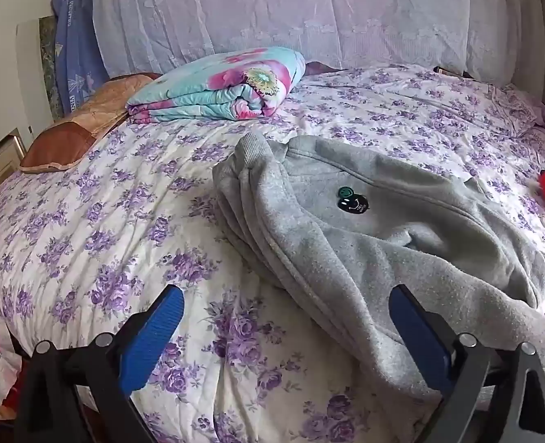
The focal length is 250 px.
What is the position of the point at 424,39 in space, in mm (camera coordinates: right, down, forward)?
(499, -610, 556)

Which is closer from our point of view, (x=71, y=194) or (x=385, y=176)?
(x=385, y=176)

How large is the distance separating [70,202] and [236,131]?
1.171 ft

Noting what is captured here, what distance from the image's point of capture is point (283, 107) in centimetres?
58.9

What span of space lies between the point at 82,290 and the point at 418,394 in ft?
1.082

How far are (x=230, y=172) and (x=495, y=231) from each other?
0.295 m

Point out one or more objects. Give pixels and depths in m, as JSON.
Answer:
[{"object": "bed", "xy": [104, 215], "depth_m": 0.324}, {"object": "brown pillow", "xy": [80, 129], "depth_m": 0.507}, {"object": "folded turquoise floral quilt", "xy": [222, 88], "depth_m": 0.529}]

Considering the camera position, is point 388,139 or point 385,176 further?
point 388,139

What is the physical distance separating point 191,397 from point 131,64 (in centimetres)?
120.6

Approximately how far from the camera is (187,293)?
0.225 m

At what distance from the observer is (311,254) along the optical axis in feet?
0.585

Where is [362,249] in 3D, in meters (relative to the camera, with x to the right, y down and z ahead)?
(0.076, 0.024, 0.203)

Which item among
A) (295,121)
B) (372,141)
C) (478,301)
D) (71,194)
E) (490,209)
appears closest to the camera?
(478,301)

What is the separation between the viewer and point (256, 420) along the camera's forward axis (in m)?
0.150

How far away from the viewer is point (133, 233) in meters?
0.294

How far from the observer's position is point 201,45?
78.3cm

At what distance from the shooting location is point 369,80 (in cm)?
68.1

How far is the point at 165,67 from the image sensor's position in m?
0.854
